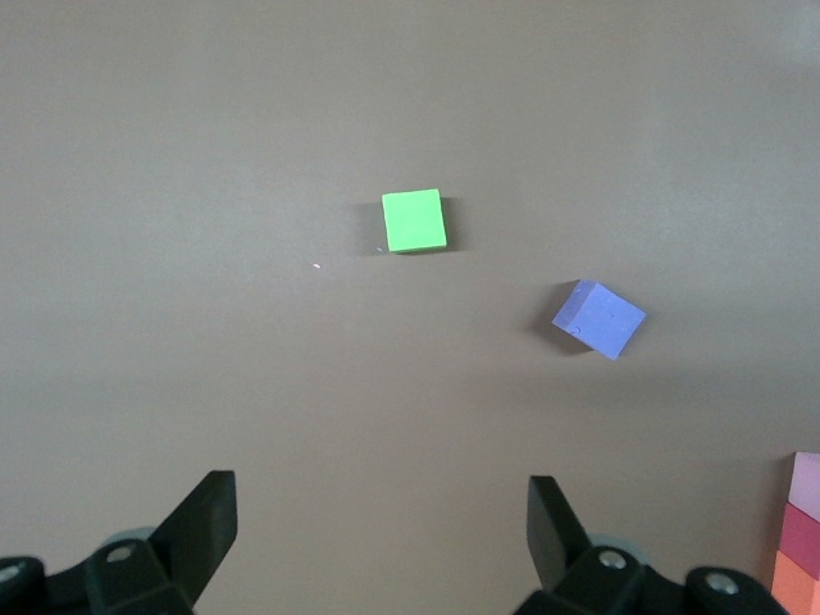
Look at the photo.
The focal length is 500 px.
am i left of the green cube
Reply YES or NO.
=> YES.
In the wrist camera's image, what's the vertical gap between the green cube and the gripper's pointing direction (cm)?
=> 12.6 cm up.
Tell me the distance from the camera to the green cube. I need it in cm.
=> 51.4 cm.
